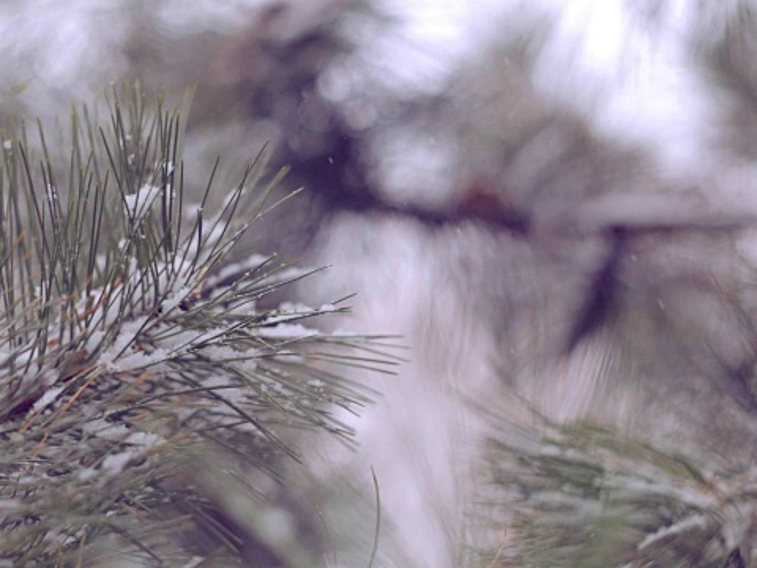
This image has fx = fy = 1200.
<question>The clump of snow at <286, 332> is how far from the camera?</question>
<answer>Roughly 46.8 cm from the viewpoint.</answer>
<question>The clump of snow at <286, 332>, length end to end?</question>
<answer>Roughly 2.4 cm at its longest.</answer>
